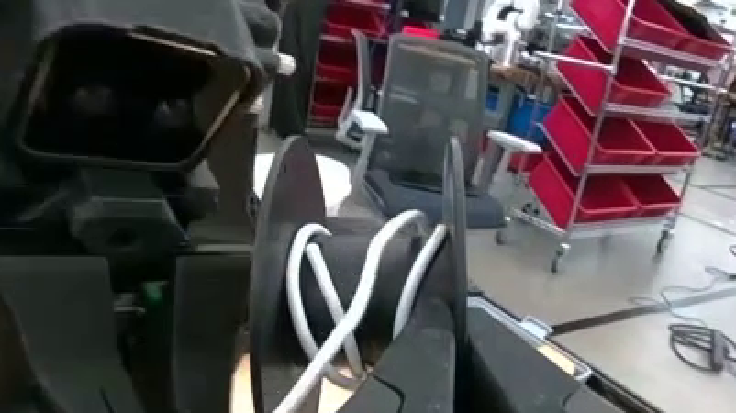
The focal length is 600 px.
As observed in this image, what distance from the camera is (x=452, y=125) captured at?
8.937ft

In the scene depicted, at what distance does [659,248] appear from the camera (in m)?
3.88

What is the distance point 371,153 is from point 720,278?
2470mm

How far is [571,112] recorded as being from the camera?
3.26 meters

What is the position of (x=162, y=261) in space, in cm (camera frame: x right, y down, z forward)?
(-5.2, 1.4, 15.3)

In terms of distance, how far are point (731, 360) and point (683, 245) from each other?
5.588 feet

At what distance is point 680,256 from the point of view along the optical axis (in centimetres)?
382.5

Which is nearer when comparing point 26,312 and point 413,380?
point 413,380

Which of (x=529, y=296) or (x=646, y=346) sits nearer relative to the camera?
(x=646, y=346)

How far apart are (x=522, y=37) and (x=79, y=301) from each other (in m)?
3.67

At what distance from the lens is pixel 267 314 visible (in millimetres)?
118

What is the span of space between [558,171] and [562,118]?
0.30 metres

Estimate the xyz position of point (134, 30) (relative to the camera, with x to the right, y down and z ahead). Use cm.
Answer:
(-4.8, -3.7, 12.8)

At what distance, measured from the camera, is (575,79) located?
3136mm

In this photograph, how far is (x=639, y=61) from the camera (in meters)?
3.20

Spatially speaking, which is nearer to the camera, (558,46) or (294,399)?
(294,399)

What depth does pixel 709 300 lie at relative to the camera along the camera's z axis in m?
3.17

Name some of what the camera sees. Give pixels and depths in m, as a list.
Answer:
- small black reel (382, 312): 0.123 m
